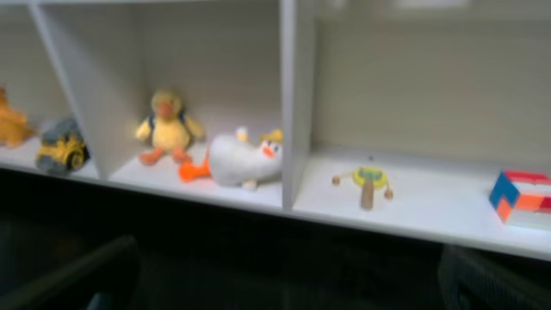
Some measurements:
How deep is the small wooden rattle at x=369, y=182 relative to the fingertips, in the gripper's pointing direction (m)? About 0.286 meters, forward only.
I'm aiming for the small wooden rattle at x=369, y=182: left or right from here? The answer is right.
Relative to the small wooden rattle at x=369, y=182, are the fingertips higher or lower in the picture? The fingertips are lower in the picture.
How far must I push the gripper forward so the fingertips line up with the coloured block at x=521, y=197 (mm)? The coloured block at x=521, y=197 is 204 millimeters ahead.
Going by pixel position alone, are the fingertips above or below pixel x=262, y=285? In the 2D image, the fingertips are above pixel x=262, y=285.
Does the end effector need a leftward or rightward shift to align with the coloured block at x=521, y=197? My answer: right.
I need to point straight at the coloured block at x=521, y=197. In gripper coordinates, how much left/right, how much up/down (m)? The in-plane displacement from the gripper axis to the coloured block at x=521, y=197 amounts to 0.291 meters right and 0.127 meters down.
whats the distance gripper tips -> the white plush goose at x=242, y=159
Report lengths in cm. Distance is 31.2 centimeters.
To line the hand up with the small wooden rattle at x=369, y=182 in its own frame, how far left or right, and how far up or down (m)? The gripper should go 0.139 meters right and 0.162 meters down.
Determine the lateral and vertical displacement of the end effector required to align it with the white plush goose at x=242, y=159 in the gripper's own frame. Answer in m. Aligning the claw with the white plush goose at x=242, y=159 in the gripper's frame takes 0.051 meters left and 0.122 meters down.
